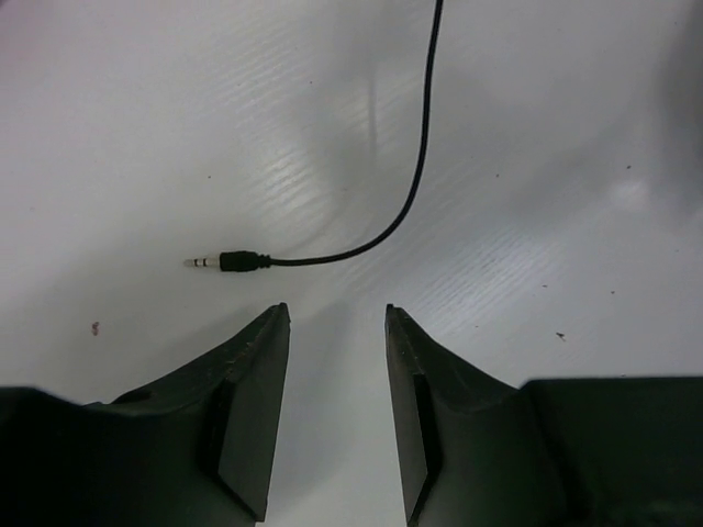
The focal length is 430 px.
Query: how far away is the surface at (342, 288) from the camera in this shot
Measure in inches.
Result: roughly 7.6 in
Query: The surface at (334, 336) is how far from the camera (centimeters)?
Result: roughly 19.4 cm
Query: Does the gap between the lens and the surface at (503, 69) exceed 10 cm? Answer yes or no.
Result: yes
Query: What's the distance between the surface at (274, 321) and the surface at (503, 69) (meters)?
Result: roughly 0.164 m
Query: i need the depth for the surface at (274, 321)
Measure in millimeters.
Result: roughly 129 mm
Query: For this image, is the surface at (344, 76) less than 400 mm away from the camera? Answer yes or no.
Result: yes
